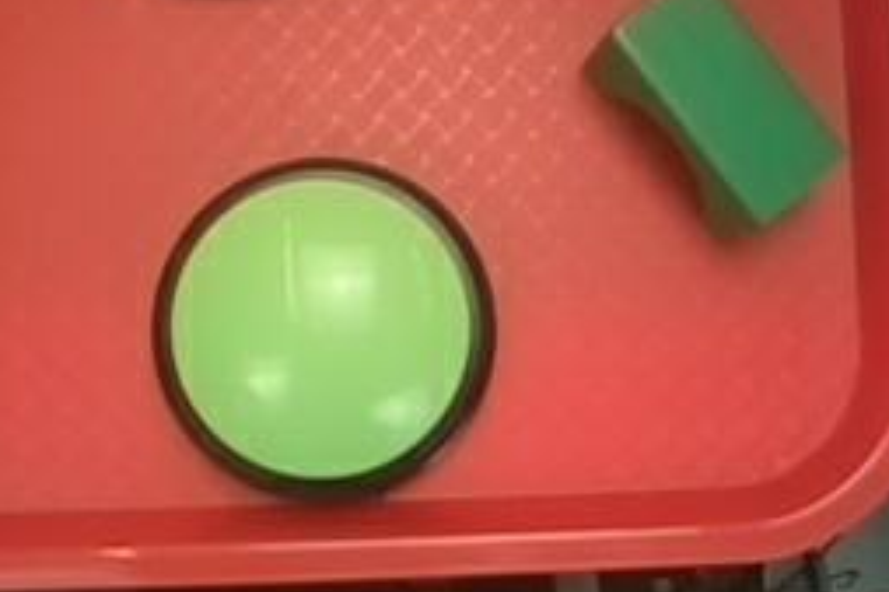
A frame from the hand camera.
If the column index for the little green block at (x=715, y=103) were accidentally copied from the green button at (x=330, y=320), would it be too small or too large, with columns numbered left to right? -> too small
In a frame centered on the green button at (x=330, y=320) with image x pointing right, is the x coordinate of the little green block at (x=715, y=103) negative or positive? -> positive
